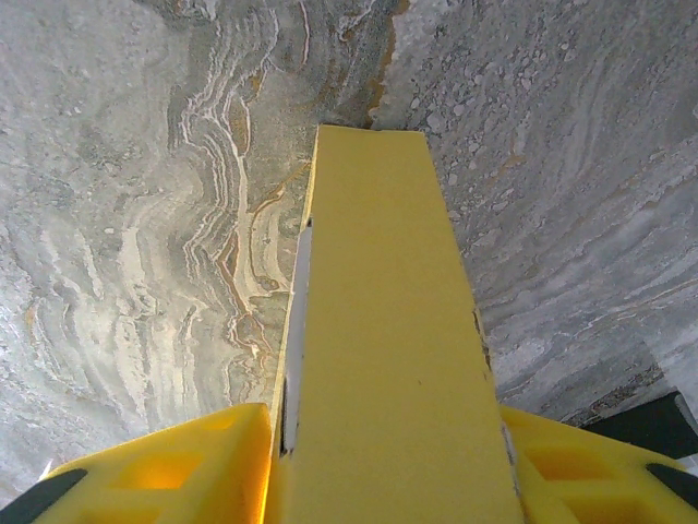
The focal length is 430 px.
> what is distance of point <86, 329> to the camera
A rough figure will do. Reply in plain English.
It's 17 centimeters away.
> Give the depth of point <121, 193> relative to the camera. A rough figure will do. Reply in plain English.
Roughly 13 centimeters from the viewpoint.
> Which one is less deep in the scene, point <11, 283> or point <110, 91>? Reply in plain English.
It looks like point <110, 91> is nearer.
> Could you estimate how far point <266, 110> is from the camera? A rough figure will do. Reply in plain English.
It's roughly 12 centimeters from the lens.
> Camera-to-point <19, 396> range? A rough figure will do. Reply in plain English.
I'd estimate 20 centimeters.
